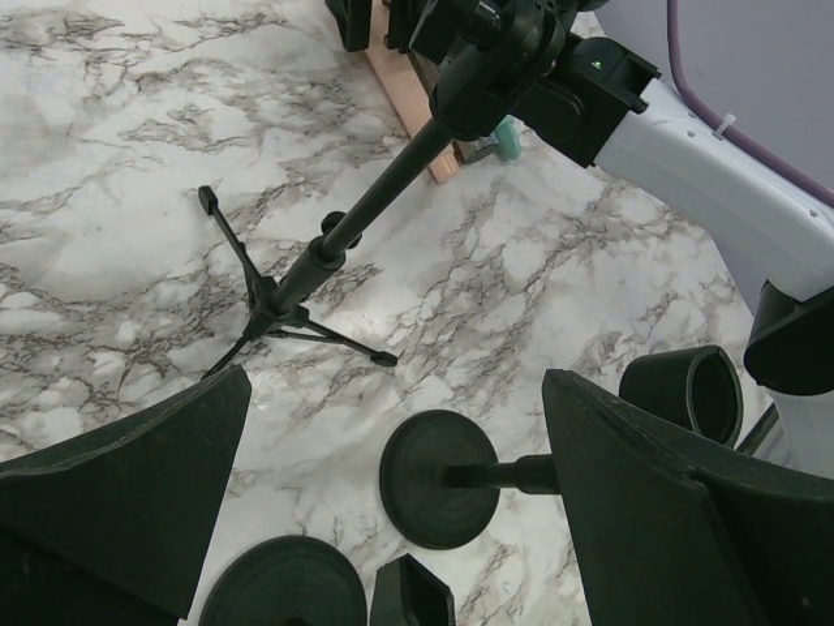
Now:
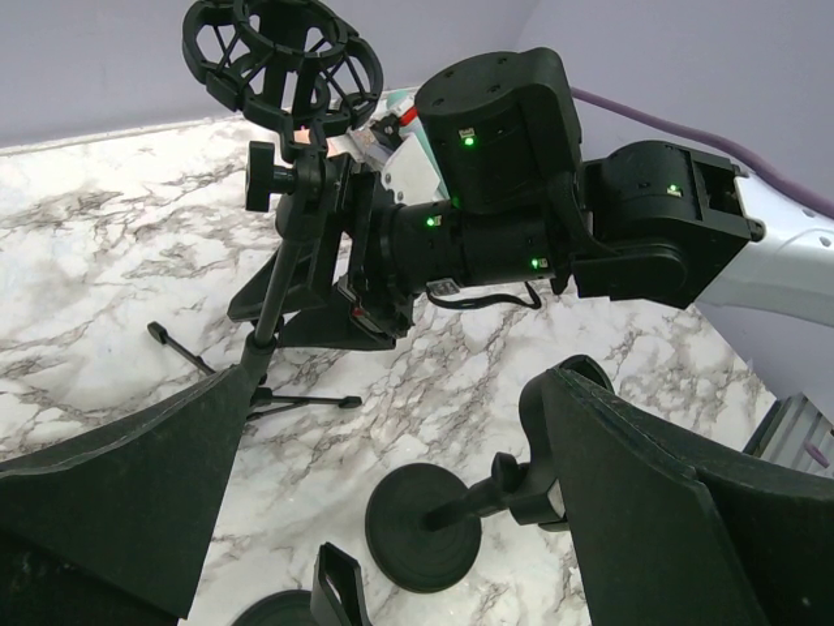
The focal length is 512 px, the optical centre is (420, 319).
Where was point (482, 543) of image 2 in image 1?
[499, 504]
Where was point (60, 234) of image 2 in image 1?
[39, 63]
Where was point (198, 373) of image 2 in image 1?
[207, 273]
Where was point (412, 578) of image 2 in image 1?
[424, 534]
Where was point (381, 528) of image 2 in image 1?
[398, 479]
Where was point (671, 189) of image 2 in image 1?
moved
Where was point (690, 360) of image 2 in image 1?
[717, 333]
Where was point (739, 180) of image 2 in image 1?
moved
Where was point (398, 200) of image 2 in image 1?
hidden
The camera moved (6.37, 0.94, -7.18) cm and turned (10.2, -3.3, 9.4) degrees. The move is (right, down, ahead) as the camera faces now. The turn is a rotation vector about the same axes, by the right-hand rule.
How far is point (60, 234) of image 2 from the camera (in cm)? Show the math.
Same point in image 1: (39, 63)
Lens distortion: small
Without the rotation = (39, 63) rotated by (-10.2, 3.3, -9.4) degrees = (77, 231)
Disparity in x = 77 - 60 = 17 px
Pixels from centre = 77 - 420 = -343 px
Depth = (focal length · move right - pixels from centre · move ahead) / disparity = (512 · 6.37 - (-343) · (-7.18)) / 17 = (3261.44 - 2462.74) / 17 = 798.7 / 17 = 47.0 cm
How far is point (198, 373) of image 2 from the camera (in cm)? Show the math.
Same point in image 1: (207, 273)
Lens distortion: small
Without the rotation = (207, 273) rotated by (-10.2, 3.3, -9.4) degrees = (243, 397)
Disparity in x = 243 - 198 = 45 px
Pixels from centre = 243 - 420 = -177 px
Depth = (focal length · move right - pixels from centre · move ahead) / disparity = (512 · 6.37 - (-177) · (-7.18)) / 45 = (3261.44 - 1270.86) / 45 = 1990.58 / 45 = 44.2 cm
